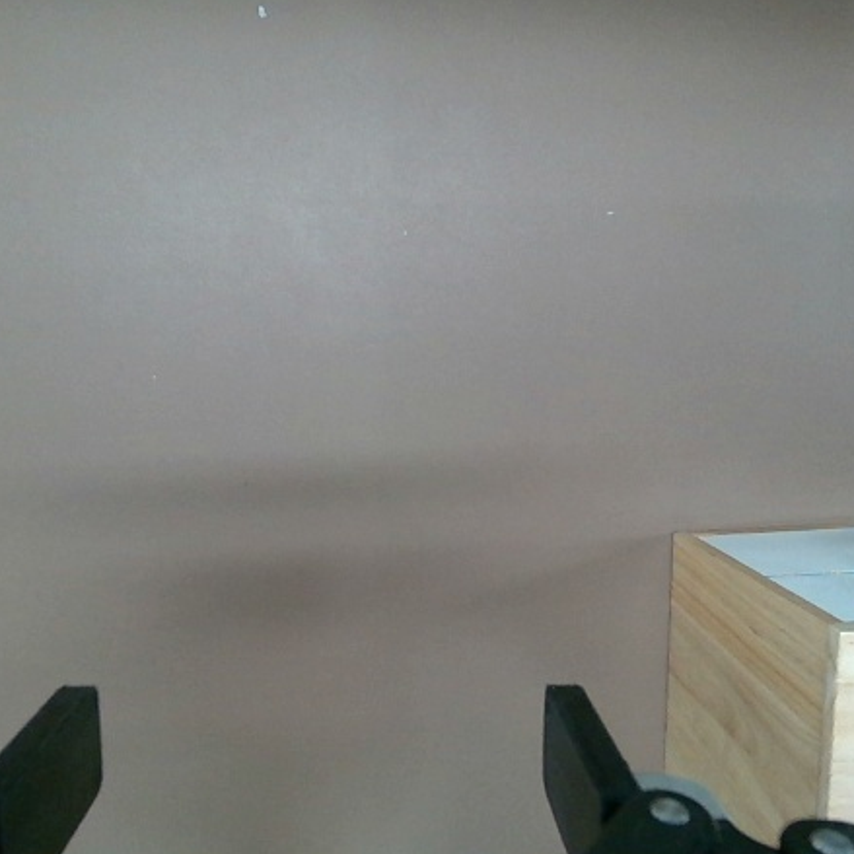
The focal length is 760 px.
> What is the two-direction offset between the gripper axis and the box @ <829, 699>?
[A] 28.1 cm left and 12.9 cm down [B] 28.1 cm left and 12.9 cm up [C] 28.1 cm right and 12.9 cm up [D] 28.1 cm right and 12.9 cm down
D
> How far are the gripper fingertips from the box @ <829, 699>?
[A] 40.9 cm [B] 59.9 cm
A
